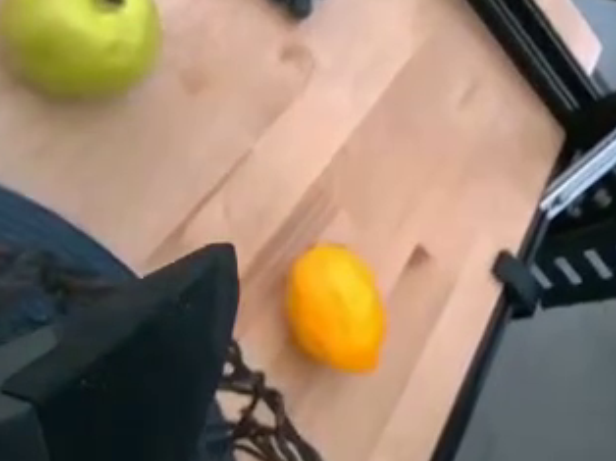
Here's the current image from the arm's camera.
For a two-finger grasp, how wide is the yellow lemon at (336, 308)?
approx. 5.6 centimetres
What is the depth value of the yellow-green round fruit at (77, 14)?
approx. 29.3 centimetres
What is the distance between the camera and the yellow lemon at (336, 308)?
approx. 36.0 centimetres
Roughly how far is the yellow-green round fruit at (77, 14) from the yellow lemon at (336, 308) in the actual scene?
approx. 20.0 centimetres
